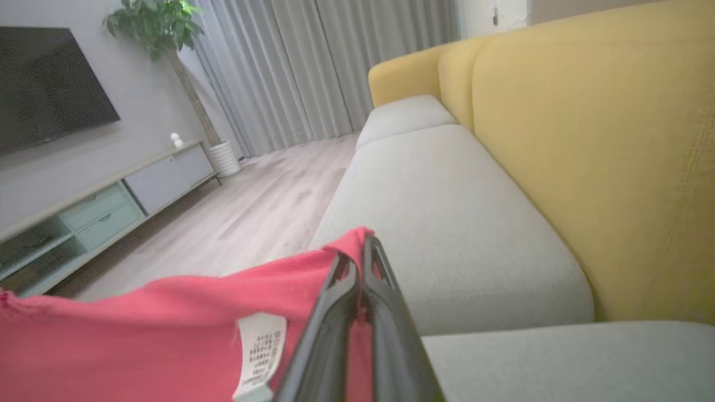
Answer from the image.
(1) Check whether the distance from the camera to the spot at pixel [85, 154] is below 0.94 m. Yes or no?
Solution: no
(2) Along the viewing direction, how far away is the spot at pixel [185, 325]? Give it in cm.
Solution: approx. 14.0 cm
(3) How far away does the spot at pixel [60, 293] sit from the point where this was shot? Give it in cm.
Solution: approx. 170.6 cm
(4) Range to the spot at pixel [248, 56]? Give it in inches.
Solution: approx. 128.2 in
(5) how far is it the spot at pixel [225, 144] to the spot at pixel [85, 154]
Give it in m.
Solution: approx. 1.287 m
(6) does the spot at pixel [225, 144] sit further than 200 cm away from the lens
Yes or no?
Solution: yes
